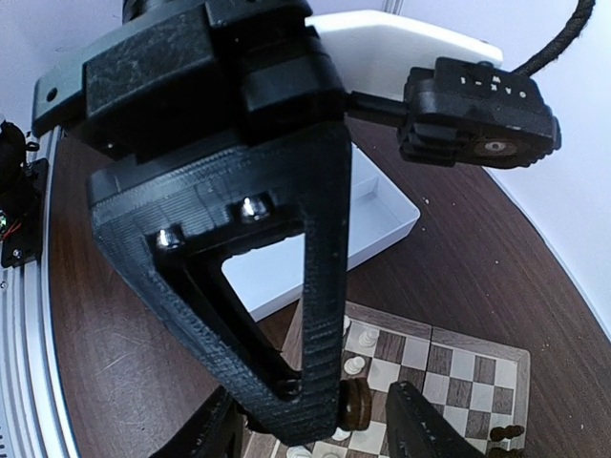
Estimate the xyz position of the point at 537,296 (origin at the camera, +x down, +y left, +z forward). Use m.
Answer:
(0.102, -0.333, 0.386)

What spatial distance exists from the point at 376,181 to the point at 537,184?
0.306m

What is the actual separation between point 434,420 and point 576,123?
52.4 cm

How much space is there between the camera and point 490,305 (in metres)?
0.370

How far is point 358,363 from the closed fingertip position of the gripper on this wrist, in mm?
190

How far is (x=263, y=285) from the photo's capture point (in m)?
0.348

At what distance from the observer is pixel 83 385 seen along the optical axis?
0.251 m

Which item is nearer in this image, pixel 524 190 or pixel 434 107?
pixel 434 107

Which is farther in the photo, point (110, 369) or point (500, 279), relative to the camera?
point (500, 279)

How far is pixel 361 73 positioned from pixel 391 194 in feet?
1.120

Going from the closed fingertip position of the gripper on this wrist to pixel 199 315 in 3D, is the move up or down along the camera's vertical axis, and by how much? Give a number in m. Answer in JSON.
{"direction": "up", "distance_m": 0.034}

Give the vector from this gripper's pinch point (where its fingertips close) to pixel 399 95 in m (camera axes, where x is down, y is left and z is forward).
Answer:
(-0.097, -0.027, 0.004)

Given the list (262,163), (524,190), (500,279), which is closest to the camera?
(262,163)

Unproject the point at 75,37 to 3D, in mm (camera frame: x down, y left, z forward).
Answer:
(-319, 396, 383)

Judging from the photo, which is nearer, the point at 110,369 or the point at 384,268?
the point at 110,369

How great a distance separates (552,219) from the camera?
0.453m

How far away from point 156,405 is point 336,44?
326mm

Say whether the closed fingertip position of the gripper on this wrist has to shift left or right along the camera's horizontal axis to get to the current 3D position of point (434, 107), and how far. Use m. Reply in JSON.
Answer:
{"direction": "right", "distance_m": 0.031}

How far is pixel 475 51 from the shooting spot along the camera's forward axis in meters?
0.079

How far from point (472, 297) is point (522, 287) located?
0.100 meters

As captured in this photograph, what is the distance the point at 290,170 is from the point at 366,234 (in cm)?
35.0

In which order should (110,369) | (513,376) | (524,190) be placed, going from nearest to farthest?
(110,369), (513,376), (524,190)

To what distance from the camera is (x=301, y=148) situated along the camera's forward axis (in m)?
0.065

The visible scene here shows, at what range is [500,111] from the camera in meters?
0.077

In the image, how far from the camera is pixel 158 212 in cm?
6.5

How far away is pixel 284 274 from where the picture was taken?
1.177ft

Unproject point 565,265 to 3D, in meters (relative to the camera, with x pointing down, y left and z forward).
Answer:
(0.069, -0.448, 0.443)
